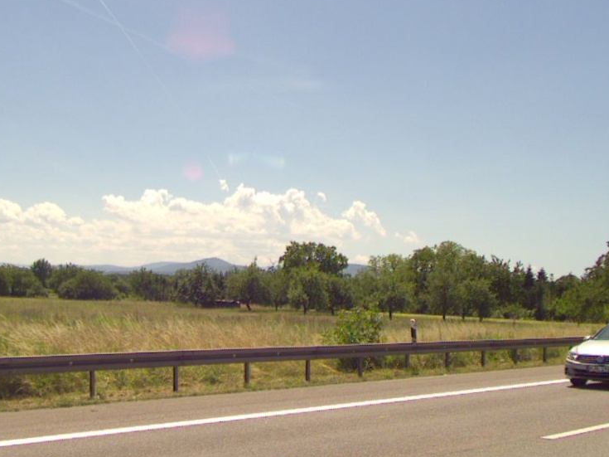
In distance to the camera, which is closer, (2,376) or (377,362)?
(2,376)

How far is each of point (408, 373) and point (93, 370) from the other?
8609 millimetres

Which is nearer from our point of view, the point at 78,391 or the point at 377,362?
the point at 78,391

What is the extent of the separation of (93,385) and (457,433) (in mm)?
6977

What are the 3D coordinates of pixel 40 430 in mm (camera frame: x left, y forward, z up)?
(3310, 9829, -2427)

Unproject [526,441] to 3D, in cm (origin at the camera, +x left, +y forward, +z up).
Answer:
(-253, 980, -238)

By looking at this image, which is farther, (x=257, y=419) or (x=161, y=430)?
(x=257, y=419)

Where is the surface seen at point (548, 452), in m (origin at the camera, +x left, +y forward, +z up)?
(-2.55, 9.05, -2.30)

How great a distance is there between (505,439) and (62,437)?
17.1 feet

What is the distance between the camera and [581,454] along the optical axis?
29.2ft

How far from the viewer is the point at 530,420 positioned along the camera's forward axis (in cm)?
1189

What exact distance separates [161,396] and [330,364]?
28.9 feet

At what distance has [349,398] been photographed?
1440cm

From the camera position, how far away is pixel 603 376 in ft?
64.2

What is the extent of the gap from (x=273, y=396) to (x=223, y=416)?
3.07m

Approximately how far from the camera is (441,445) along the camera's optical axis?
9.31m

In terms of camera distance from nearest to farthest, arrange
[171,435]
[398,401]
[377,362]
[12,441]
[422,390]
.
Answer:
[12,441]
[171,435]
[398,401]
[422,390]
[377,362]

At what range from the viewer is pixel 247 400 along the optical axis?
13897 millimetres

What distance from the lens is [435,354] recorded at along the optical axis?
23137 millimetres

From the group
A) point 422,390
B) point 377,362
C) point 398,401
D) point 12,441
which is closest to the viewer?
point 12,441

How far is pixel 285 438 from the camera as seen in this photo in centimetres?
957

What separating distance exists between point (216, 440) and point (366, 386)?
7796 mm

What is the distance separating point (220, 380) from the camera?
18.8 metres
